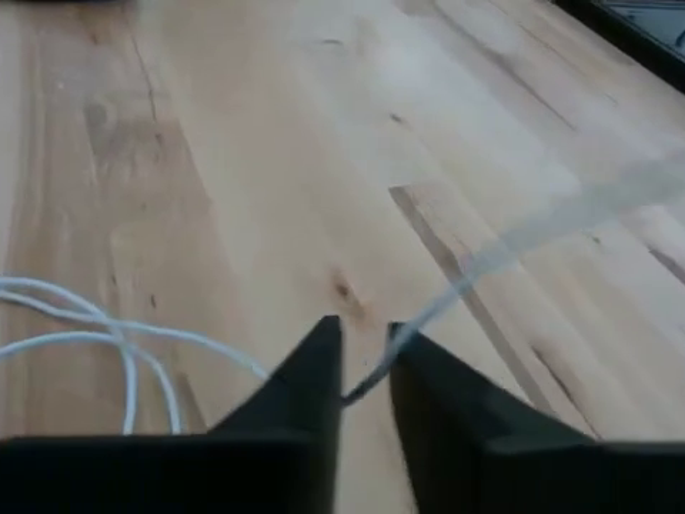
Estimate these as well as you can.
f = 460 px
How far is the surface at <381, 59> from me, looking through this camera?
0.335 meters
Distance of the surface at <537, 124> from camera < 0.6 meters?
yes
